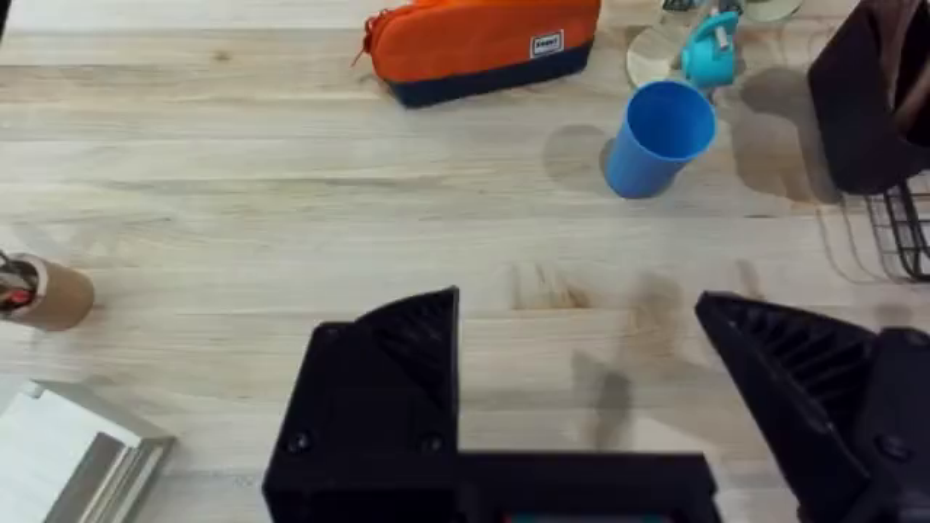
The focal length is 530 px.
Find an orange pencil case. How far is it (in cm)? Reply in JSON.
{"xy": [454, 48], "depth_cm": 50.6}
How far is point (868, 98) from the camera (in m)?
0.45
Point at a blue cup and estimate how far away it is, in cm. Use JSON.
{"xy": [670, 122], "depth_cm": 48.6}
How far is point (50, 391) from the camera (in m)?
0.44
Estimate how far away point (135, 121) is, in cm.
56.4
